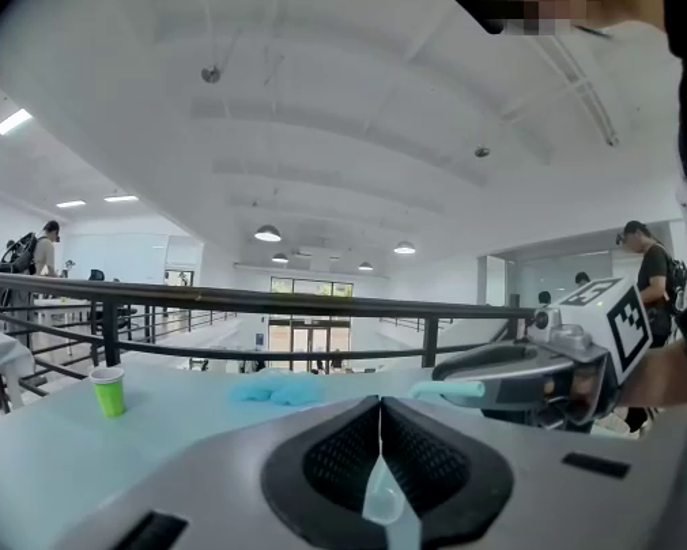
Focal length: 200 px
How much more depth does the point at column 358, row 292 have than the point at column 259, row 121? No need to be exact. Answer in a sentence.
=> The depth of the point at column 358, row 292 exceeds that of the point at column 259, row 121 by 359 centimeters.
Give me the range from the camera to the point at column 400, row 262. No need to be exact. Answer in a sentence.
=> From the lens, the point at column 400, row 262 is about 690 centimeters away.
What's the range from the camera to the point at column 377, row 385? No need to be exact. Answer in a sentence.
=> In this image, the depth of the point at column 377, row 385 is roughly 59 centimeters.
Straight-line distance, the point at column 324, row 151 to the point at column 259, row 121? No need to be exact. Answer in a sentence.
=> The distance of the point at column 324, row 151 from the point at column 259, row 121 is about 127 centimeters.
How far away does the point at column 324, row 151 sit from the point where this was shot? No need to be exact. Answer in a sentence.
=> In this image, the depth of the point at column 324, row 151 is roughly 371 centimeters.
